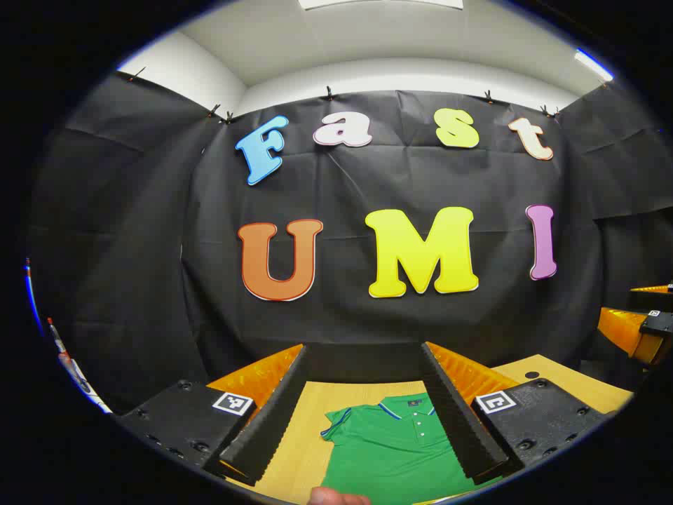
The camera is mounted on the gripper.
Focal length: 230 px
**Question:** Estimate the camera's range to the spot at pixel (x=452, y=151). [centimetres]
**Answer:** 66.1 cm

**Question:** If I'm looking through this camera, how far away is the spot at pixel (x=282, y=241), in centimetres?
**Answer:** 71.5 cm

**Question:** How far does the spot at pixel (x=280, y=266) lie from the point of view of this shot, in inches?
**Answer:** 27.7 in

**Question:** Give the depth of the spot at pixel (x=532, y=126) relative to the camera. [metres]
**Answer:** 0.547 m

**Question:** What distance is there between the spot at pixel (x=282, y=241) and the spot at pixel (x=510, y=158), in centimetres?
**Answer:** 90.5 cm

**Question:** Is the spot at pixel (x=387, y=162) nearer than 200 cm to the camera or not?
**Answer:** yes

